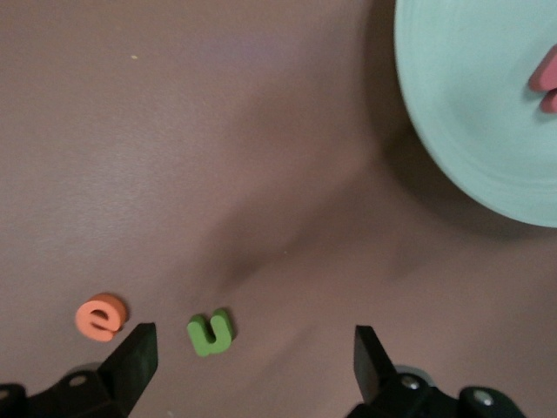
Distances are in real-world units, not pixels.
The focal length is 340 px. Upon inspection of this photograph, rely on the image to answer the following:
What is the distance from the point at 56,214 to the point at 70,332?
0.074 m

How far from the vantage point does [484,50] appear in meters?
0.172

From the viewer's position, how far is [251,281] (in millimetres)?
201

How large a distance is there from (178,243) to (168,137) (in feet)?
0.197

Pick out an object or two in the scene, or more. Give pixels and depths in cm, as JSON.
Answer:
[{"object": "green plate", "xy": [469, 113], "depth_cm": 17.7}]

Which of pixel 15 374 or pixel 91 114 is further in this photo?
pixel 15 374

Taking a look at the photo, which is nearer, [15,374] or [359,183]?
[359,183]

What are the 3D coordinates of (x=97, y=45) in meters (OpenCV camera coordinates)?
(-0.094, -0.084, 0.170)

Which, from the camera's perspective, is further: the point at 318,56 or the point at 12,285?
the point at 12,285

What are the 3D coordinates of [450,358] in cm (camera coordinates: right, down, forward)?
(11.0, 9.6, 21.7)

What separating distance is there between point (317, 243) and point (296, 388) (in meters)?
0.100

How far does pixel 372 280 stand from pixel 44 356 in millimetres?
208

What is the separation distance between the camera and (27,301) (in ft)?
0.654

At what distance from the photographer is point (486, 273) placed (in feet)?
0.670

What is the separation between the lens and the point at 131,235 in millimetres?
192

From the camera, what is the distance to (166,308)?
0.666ft

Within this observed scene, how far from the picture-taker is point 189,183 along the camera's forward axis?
0.613 ft

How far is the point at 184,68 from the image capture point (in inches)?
6.84
